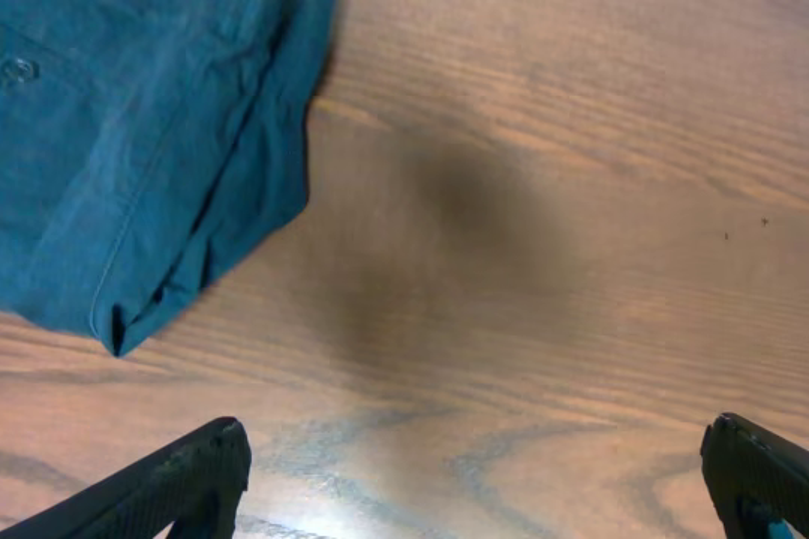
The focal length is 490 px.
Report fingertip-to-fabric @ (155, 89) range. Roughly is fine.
Approx. 11 inches

